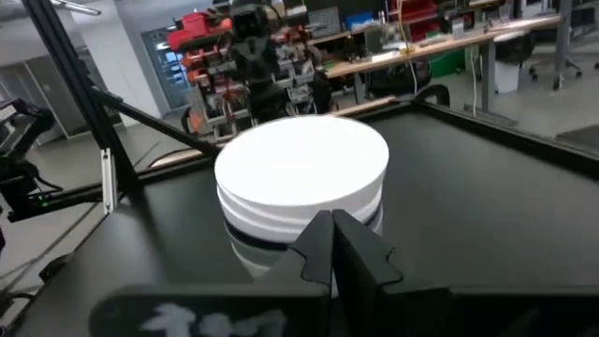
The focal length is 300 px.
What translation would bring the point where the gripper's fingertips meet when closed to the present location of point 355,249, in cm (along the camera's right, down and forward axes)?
(0.3, 0.1, -3.5)

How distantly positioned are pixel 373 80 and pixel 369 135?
2920 millimetres

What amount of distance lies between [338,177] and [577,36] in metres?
4.719

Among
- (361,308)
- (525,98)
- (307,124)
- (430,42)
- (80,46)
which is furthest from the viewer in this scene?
(80,46)

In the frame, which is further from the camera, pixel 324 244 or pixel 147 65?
pixel 147 65

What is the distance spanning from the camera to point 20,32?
13.251 ft

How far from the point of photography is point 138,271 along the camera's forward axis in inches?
15.53

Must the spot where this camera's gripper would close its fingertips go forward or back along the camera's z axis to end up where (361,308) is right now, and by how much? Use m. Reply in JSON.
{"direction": "back", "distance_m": 0.039}

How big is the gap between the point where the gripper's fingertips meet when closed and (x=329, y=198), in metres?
0.109

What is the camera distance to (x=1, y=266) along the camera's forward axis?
2.314m

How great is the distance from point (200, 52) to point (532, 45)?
3.235 metres

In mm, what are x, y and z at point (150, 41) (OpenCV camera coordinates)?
(-2270, -1942, 4536)

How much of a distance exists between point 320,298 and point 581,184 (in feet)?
1.495

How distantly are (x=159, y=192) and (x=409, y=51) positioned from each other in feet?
7.681

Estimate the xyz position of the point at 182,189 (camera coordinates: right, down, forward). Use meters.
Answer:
(-0.240, 0.039, 0.617)

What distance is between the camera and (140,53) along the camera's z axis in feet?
14.927

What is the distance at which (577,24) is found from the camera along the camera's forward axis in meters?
3.271

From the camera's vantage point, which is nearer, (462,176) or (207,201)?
(462,176)

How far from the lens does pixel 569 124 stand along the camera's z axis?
7.671ft

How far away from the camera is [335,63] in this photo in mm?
2757

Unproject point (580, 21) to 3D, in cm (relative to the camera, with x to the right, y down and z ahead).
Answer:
(302.0, -160.5, 326.0)

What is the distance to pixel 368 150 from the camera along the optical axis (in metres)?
0.265

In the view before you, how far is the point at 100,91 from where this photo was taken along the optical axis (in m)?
0.625

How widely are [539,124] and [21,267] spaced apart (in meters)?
4.184

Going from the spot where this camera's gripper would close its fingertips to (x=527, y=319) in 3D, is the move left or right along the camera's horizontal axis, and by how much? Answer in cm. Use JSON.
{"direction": "right", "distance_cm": 1.7}

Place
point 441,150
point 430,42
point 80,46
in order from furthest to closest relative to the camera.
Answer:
point 80,46
point 430,42
point 441,150

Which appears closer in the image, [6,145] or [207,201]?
[207,201]
